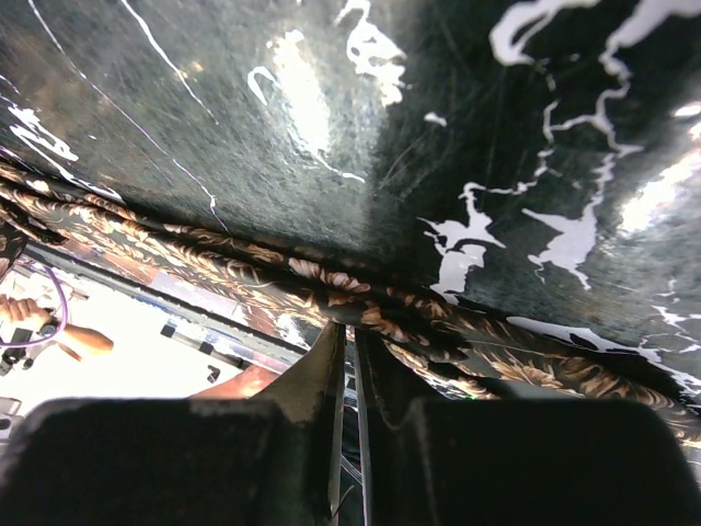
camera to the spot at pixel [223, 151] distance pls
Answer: Looks like 0.077 metres.
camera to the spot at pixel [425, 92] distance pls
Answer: Looks like 0.046 metres.
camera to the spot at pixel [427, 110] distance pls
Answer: Looks like 0.048 metres.
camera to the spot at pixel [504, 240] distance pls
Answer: Looks like 0.067 metres.
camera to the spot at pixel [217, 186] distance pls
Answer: Looks like 0.093 metres.
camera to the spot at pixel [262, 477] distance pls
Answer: Looks like 0.044 metres.
